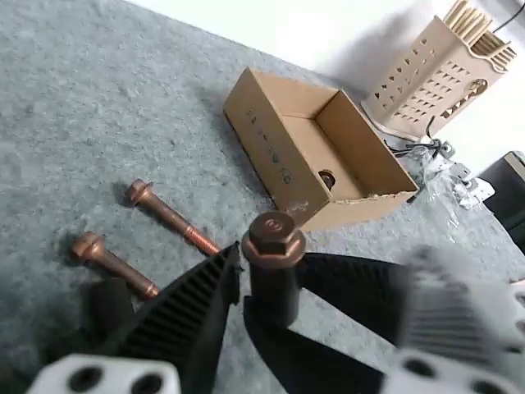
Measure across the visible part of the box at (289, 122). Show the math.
Physical size ≈ 18.5 cm
Edges: (247, 68), (367, 220)
Size in the image = sqrt((367 - 247)^2 + (220 - 68)^2) = 194 px
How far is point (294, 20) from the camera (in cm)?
50.3
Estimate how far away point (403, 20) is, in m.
0.577
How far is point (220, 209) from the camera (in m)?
0.279
